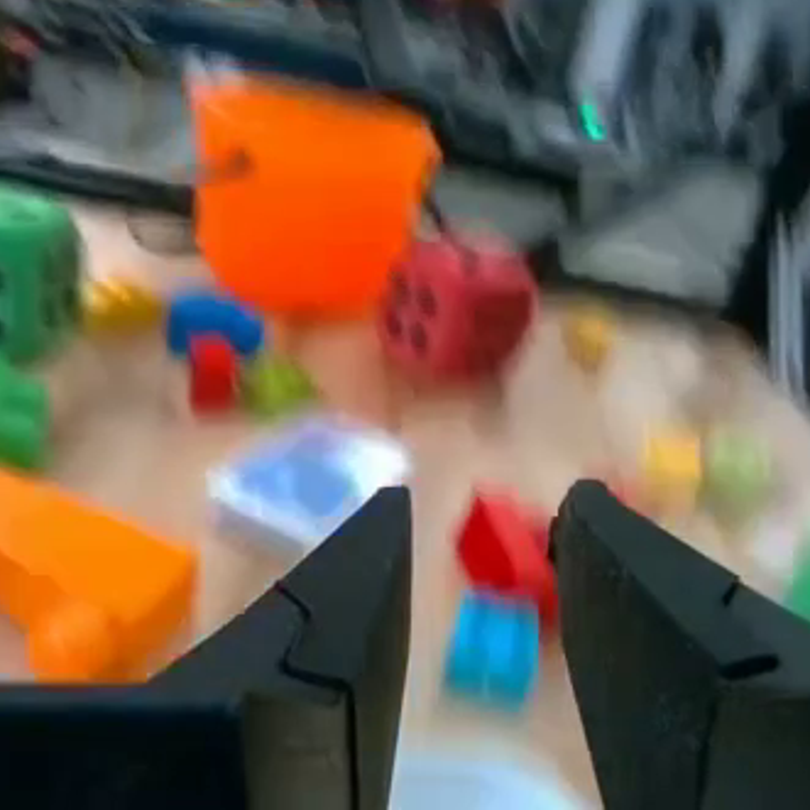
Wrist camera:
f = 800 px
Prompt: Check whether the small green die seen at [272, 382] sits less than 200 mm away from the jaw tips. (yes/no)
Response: no

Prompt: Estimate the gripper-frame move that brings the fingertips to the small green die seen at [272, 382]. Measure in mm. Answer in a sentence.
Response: The TCP reaches the small green die seen at [272, 382] after a tool-frame translation of 87 mm left, 99 mm down and 320 mm forward.

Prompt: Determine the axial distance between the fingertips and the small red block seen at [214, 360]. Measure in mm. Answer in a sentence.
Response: The axial distance from the jaws to the small red block seen at [214, 360] is 309 mm.

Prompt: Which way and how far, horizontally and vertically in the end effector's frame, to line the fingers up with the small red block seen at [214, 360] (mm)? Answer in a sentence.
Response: To line the gripper up with the small red block seen at [214, 360] in its own frame, it should move 116 mm left and 83 mm down.

